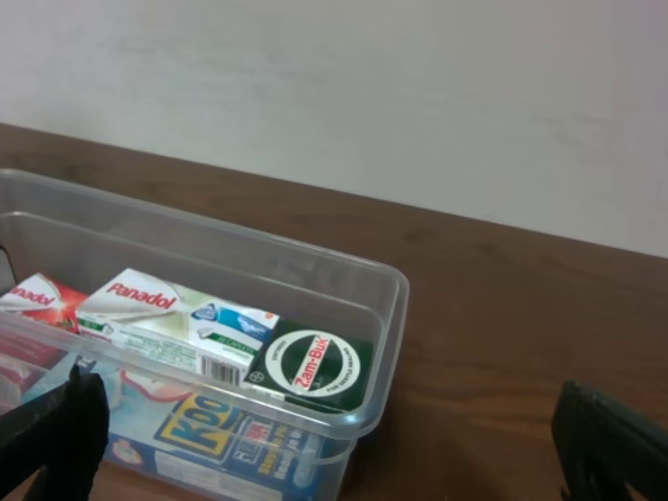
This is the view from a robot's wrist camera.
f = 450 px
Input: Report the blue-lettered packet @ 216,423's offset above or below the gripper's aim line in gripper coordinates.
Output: It's 9.3 cm down.
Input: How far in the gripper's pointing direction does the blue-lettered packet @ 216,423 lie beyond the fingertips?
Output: That'd be 8.8 cm.
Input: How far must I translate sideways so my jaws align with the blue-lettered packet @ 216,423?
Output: Maybe 5.4 cm to the left.
